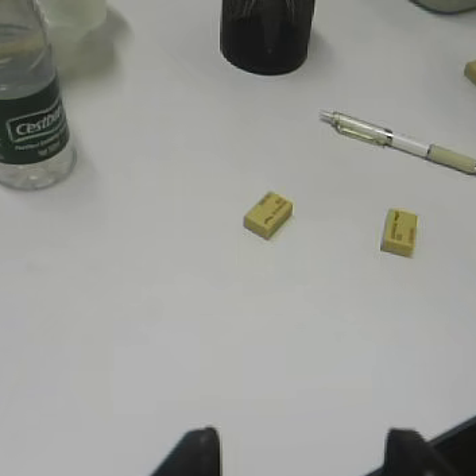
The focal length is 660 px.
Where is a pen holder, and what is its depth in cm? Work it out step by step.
Pixel: (263, 33)
Endpoints: (221, 37), (309, 37)
Apparent span = 309 − 221 = 88 px
Actual span ≈ 7.4 cm
Depth = focal length × actual span ÷ apparent span = 660 × 7.4 ÷ 88 = 55.5 cm
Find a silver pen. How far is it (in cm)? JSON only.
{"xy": [349, 127], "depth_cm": 53.3}
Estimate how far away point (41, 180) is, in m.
0.450
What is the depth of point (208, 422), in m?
0.368
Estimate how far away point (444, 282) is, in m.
0.450
